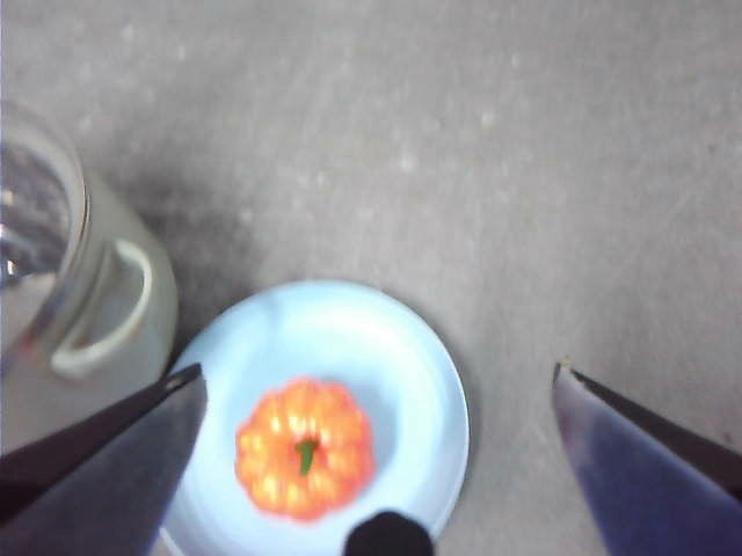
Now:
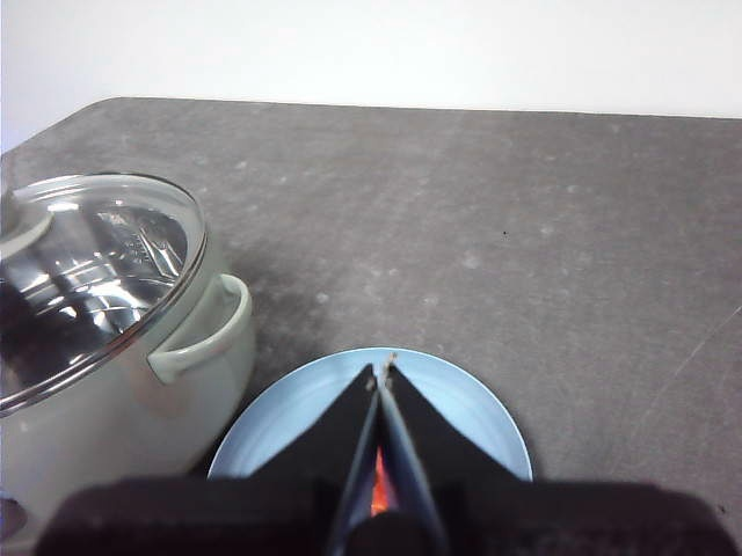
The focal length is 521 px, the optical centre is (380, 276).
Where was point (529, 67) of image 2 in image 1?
out of view
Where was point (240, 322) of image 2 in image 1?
[150, 302]
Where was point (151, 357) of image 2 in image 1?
[56, 360]
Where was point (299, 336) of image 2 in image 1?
[225, 265]
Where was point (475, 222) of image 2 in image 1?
[410, 109]
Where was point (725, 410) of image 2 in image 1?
[651, 324]
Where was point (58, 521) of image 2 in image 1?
on the gripper
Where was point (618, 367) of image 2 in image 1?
[553, 283]
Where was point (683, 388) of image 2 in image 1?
[613, 302]
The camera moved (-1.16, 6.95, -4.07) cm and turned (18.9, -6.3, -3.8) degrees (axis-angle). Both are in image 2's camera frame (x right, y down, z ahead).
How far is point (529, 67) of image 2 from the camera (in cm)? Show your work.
Match in image 1: out of view, so can't triangulate
Estimated depth ≈ 70.3 cm
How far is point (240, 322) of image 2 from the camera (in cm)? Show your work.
Match in image 1: (150, 302)
Lens distortion: small
With the camera's turn undone = (150, 302) rotated by (-18.9, 6.3, 3.8) degrees = (196, 464)
Disparity in y = 464 − 322 = 142 px
Pixels from centre = 464 − 276 = 188 px
Depth = (focal length × move down − pixels from centre × move ahead) ÷ disparity = (521 × 6.95 − 188 × (-4.07)) ÷ 142 = (3620.95 − (-765.16)) ÷ 142 = 4386.11 ÷ 142 = 30.9 cm
